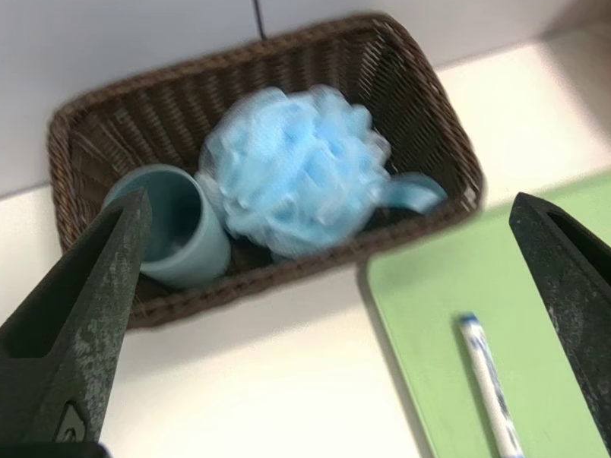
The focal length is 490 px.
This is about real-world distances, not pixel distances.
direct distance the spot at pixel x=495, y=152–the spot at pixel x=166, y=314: 0.336 metres
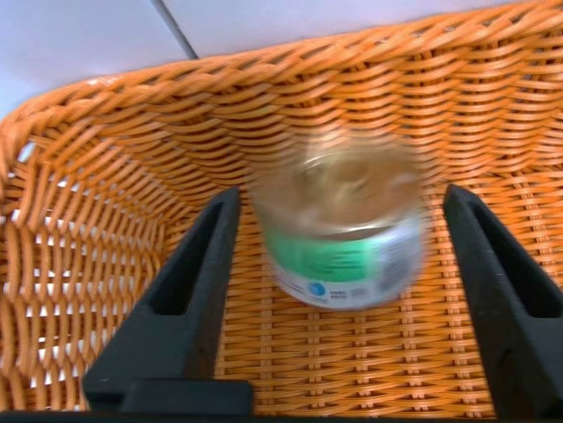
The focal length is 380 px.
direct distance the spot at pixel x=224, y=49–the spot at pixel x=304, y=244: 0.082 metres
